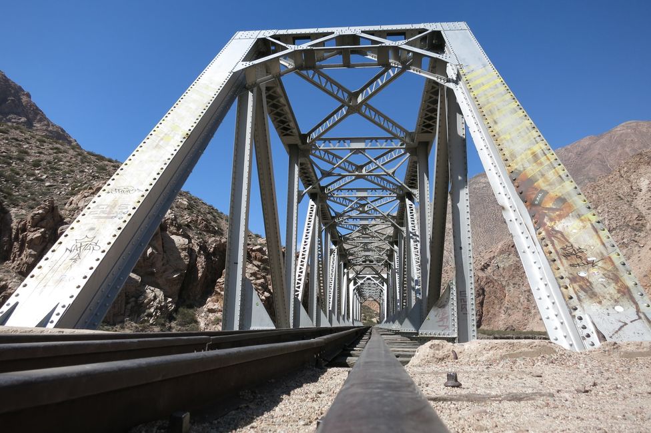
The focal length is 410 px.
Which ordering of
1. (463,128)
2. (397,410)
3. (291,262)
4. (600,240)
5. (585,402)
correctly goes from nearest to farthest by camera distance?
(397,410), (585,402), (600,240), (463,128), (291,262)

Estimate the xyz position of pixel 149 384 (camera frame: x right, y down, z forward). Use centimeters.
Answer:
(-78, 74, 179)

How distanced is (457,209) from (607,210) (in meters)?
31.0

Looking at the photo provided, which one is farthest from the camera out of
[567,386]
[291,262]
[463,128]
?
[291,262]

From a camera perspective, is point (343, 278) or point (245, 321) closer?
point (245, 321)

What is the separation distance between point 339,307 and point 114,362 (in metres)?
37.4

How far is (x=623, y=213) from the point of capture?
31453mm

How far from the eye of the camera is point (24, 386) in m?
1.10

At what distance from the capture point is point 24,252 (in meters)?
17.4

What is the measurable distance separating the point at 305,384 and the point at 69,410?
7.55 feet

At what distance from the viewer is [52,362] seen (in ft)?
7.23

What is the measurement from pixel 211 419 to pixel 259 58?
962 cm

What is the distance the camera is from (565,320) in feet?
14.2

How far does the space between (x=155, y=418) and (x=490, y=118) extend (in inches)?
252

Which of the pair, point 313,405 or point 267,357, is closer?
point 313,405

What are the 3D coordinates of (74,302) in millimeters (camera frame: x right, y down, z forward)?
(-2734, 933, 4434)

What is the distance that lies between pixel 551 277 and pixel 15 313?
5829mm

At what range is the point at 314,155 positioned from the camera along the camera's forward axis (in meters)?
16.7

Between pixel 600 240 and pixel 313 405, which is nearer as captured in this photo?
pixel 313 405

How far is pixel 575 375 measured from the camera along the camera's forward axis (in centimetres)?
331

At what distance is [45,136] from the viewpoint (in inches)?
1265

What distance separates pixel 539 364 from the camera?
3977 millimetres

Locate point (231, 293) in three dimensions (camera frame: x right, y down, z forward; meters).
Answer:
(-1.80, 1.47, 7.79)
